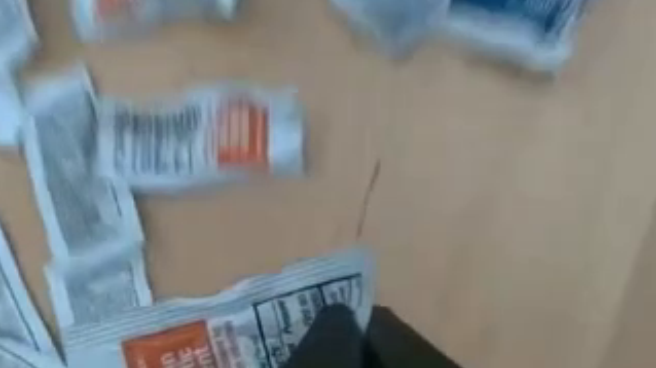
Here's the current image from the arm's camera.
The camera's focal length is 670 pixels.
Looking at the thin packet located at (x=221, y=136), how wide is it?
Options: 2.8 centimetres | 5.9 centimetres | 4.1 centimetres | 8.4 centimetres
Answer:
2.8 centimetres
Please tell me how long the thin packet located at (x=221, y=136) is.
Options: 6.3 centimetres | 13.8 centimetres | 9.3 centimetres
Answer:
6.3 centimetres
